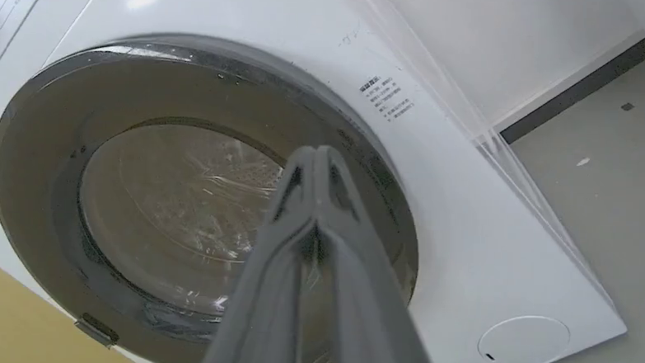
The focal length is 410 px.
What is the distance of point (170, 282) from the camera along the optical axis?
0.584 meters

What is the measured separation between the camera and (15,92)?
1.285 feet

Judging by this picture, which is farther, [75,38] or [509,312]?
[509,312]

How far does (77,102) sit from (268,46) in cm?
19.6

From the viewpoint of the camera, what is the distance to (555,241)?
0.460 metres

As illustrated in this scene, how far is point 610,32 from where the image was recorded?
79.2cm

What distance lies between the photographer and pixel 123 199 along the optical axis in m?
0.510

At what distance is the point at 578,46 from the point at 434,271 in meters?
0.635

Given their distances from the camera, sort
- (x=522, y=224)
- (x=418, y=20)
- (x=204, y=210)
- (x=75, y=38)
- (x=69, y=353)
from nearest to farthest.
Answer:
(x=75, y=38), (x=522, y=224), (x=204, y=210), (x=418, y=20), (x=69, y=353)

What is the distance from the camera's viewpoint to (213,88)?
0.345 meters

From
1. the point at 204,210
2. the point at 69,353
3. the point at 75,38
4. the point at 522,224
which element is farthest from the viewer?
the point at 69,353

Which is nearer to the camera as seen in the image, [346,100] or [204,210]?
[346,100]

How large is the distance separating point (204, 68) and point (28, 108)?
196 millimetres

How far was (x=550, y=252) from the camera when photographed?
18.30 inches

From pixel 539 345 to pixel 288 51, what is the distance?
1.629 feet

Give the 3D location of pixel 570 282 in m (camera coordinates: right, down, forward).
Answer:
(0.287, 0.116, 0.491)

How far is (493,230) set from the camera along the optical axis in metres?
0.451

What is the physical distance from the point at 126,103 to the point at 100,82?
30mm

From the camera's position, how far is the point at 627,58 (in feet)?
2.679

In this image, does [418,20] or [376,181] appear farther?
[418,20]

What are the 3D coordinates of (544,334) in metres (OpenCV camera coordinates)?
(0.281, 0.193, 0.545)

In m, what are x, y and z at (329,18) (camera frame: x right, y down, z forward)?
(0.006, -0.140, 0.335)
